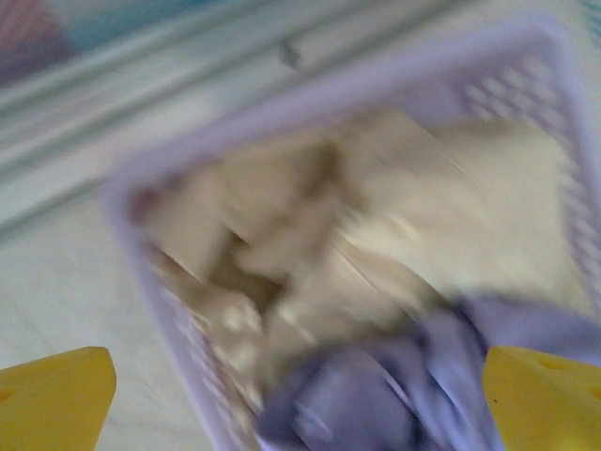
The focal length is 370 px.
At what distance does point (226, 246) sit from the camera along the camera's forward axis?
0.199 m

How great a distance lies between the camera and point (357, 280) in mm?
180

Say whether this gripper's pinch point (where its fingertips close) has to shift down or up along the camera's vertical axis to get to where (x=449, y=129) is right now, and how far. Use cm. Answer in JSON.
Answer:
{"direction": "up", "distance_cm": 8.7}

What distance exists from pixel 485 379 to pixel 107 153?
0.210 metres

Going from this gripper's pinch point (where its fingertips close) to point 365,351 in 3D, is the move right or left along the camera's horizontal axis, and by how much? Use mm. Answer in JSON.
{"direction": "right", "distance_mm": 32}

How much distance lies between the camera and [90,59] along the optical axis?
0.690 feet

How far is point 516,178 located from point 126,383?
24.8 centimetres

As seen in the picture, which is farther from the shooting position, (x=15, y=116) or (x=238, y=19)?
(x=238, y=19)

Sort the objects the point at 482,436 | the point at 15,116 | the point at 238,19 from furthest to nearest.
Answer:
1. the point at 238,19
2. the point at 15,116
3. the point at 482,436

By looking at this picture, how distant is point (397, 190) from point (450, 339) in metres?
0.075

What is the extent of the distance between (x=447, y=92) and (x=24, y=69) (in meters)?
0.276

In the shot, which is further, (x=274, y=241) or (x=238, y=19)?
(x=238, y=19)

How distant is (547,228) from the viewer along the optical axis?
0.201 metres

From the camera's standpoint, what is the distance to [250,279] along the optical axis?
197 millimetres

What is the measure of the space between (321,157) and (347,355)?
0.335 feet

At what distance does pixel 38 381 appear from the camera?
0.071 metres

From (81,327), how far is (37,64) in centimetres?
14.8

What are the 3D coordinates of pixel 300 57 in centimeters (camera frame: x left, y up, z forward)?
(-0.4, 11.3, 24.5)

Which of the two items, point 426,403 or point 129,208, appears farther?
point 129,208

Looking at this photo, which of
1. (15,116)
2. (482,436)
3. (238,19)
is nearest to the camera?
(482,436)

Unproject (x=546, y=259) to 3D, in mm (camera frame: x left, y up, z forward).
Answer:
(-138, -18, 200)

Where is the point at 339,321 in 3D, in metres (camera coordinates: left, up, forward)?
(-0.022, -0.047, 0.181)

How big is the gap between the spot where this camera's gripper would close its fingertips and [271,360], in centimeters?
9.4

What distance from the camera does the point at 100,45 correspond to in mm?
213

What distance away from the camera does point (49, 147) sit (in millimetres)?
200

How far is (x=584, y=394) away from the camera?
0.216 ft

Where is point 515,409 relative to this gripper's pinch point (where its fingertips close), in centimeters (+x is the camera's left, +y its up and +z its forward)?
(-4.8, -0.6, -1.1)
